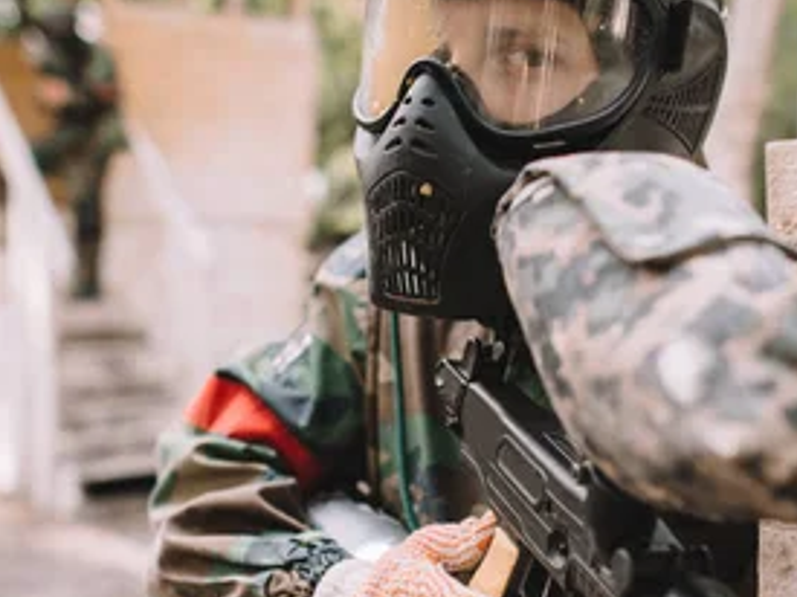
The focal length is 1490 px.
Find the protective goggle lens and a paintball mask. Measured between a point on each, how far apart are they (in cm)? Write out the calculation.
Protective goggle lens: at (502, 42), depth ≈ 92.5 cm
Paintball mask: at (517, 62), depth ≈ 92.6 cm
Offset across the image ≈ 1.5 cm
Depth offset = 92.6 - 92.5 = 0.1 cm
Distance = √(offset across the image² + depth offset²) = √(1.5² + 0.1²) = 1.5 cm
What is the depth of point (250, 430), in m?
1.088
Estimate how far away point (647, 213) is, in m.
0.632
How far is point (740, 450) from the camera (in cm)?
58.3
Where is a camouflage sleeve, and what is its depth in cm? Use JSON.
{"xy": [265, 479], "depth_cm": 105.6}
